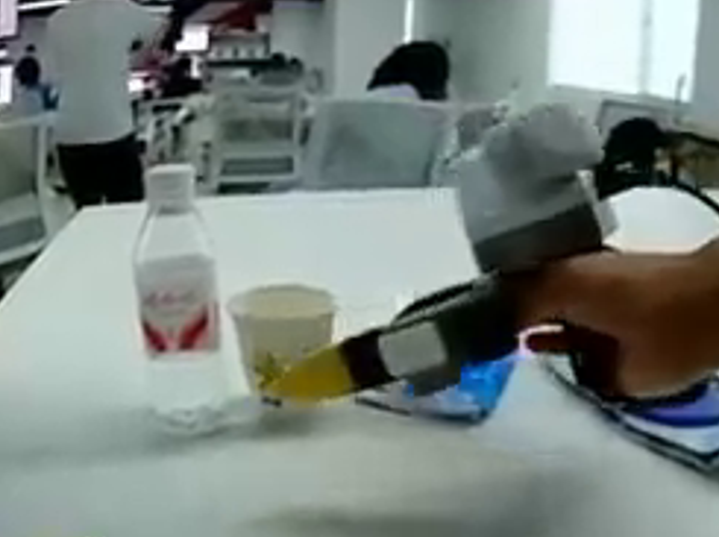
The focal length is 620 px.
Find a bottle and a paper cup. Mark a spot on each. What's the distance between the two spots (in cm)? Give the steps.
Bottle: at (174, 268), depth: about 35.6 cm
Paper cup: at (286, 324), depth: about 38.9 cm
Gap in the image plane: about 7.3 cm
Depth gap = 38.9 - 35.6 = 3.3 cm
Straight-line distance = sqrt(gap in the image plane^2 + depth gap^2) = sqrt(7.3^2 + 3.3^2) = 8.0 cm
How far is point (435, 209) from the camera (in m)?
1.06
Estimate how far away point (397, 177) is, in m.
1.84
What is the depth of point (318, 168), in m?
1.65
